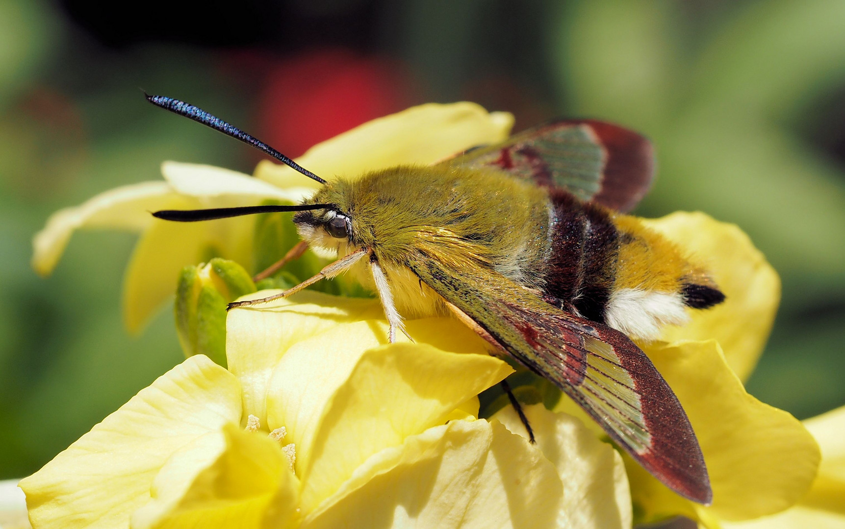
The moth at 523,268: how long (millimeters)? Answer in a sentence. The length of the moth at 523,268 is about 42 mm.
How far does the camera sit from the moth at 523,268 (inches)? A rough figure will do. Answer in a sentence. The moth at 523,268 sits 3 in from the camera.
